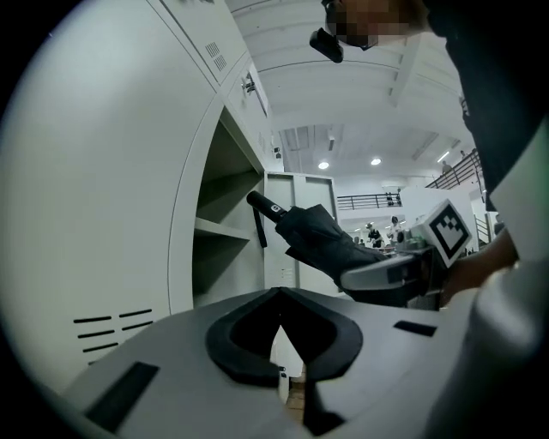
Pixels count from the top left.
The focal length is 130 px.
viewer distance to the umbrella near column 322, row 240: 7 in
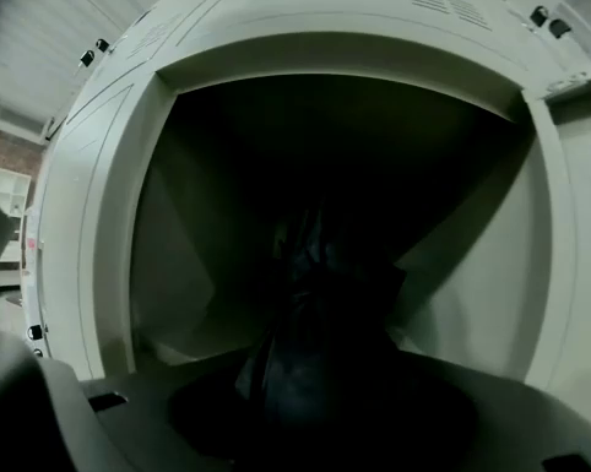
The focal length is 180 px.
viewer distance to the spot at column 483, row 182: 4 in
